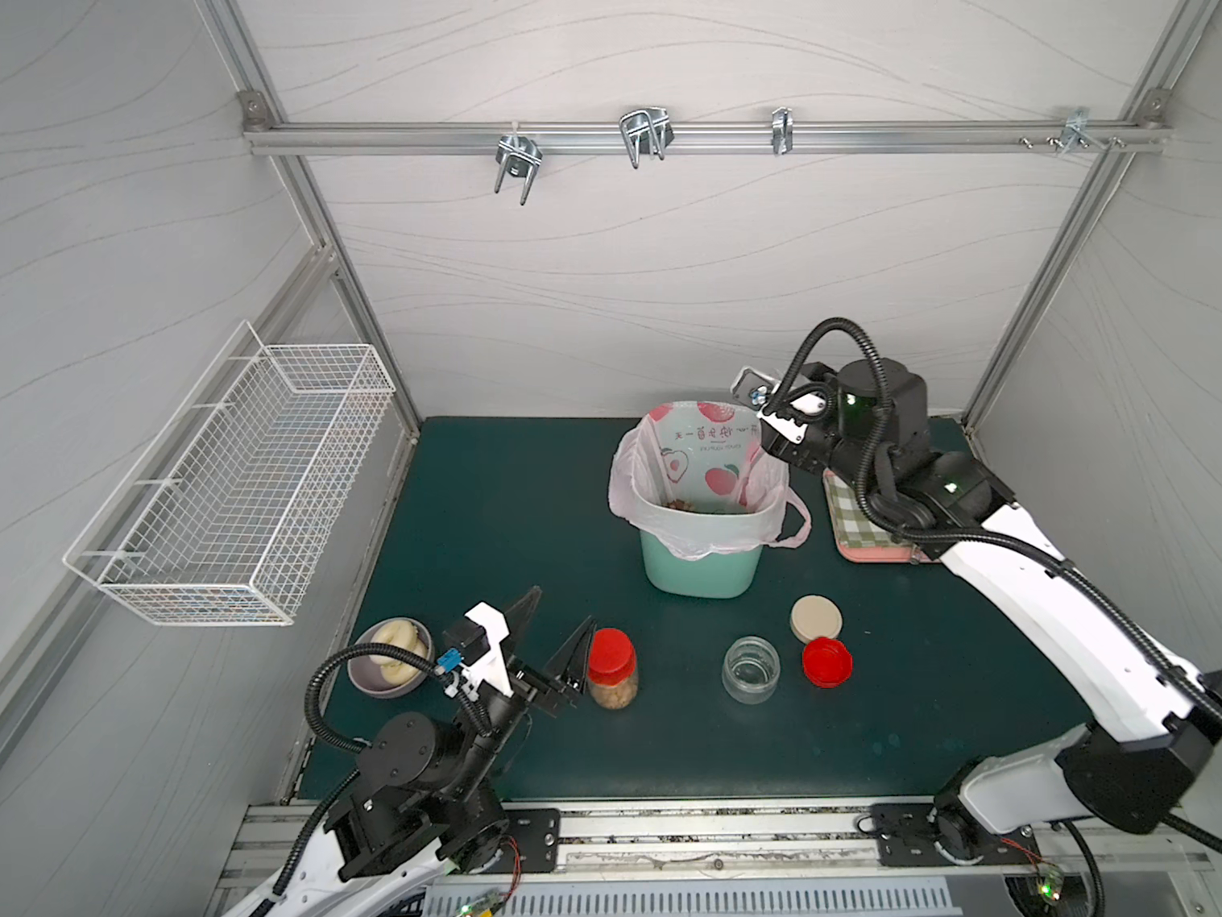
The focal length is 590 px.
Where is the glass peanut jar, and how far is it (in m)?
(751, 665), 0.904 m
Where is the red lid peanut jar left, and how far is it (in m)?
(611, 668), 0.770 m
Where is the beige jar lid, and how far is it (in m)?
(814, 616), 0.942 m
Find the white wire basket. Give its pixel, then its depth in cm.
(243, 504), 70.2 cm
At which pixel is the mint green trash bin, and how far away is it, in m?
(731, 573), 0.933 m
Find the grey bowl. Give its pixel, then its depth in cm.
(368, 676), 85.4 cm
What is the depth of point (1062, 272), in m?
0.989
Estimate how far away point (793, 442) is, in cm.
61.7
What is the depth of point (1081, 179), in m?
0.903
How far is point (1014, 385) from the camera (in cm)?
114.5
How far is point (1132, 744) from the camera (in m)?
0.427
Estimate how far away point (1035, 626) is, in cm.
45.6
